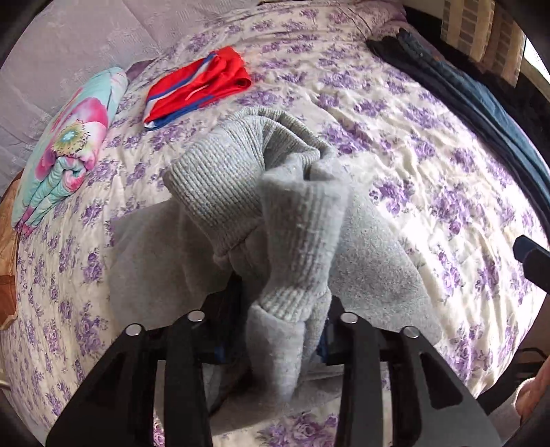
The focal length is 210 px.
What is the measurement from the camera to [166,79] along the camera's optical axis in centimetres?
33.8

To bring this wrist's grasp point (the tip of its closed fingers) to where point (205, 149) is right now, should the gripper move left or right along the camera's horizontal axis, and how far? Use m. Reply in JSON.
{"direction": "left", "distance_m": 0.032}

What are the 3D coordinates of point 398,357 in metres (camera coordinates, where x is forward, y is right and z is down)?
(0.058, 0.047, 0.050)

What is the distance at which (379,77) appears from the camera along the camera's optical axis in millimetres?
296

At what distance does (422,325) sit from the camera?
0.329ft

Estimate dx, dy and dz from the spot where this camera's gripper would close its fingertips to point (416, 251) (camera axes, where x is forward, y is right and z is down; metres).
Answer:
(0.026, 0.128, -0.012)

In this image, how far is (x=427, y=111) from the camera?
24.6 centimetres

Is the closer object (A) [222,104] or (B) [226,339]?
(B) [226,339]

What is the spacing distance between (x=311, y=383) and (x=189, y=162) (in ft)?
0.518

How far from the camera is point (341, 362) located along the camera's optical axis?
6.5 centimetres

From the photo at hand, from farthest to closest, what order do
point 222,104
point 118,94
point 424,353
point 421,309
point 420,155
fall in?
point 118,94 → point 222,104 → point 420,155 → point 421,309 → point 424,353

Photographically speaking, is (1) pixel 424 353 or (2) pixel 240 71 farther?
(2) pixel 240 71

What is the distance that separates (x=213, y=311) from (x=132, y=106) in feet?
1.910

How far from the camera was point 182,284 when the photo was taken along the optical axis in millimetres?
139

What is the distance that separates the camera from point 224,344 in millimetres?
69

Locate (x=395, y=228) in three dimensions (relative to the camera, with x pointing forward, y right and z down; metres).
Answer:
(0.173, 0.113, 0.002)

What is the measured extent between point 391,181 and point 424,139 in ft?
0.360

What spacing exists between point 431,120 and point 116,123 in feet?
2.166

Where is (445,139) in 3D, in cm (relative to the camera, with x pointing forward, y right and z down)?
(21.4, 25.4, -12.7)

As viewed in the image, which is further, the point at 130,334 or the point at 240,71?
the point at 240,71

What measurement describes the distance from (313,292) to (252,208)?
0.156 ft

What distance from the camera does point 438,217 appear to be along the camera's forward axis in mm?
177

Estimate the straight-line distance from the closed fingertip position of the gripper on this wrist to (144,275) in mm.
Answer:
98

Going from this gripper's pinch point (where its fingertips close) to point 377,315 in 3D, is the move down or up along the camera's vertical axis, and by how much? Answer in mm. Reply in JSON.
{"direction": "down", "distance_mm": 20}

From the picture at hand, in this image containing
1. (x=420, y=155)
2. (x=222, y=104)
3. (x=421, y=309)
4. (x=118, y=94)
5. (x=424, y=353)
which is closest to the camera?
(x=424, y=353)

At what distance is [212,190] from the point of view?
0.304 feet

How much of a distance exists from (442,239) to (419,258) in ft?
0.158
